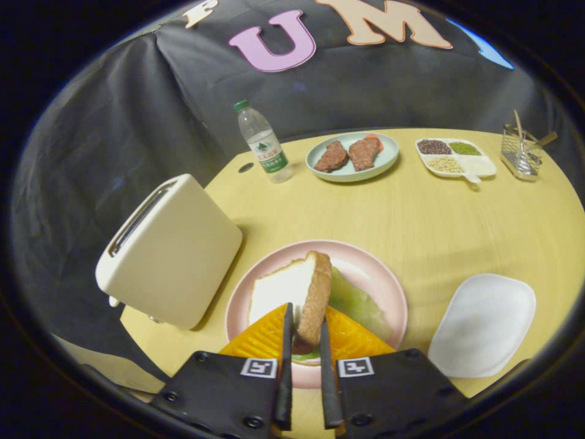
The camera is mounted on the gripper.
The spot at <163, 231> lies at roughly 0.211 metres from the camera.
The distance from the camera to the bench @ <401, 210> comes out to 0.277 metres.
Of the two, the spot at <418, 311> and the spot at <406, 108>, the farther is the spot at <406, 108>.
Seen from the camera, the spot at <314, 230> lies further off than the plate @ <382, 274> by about 0.112 metres.
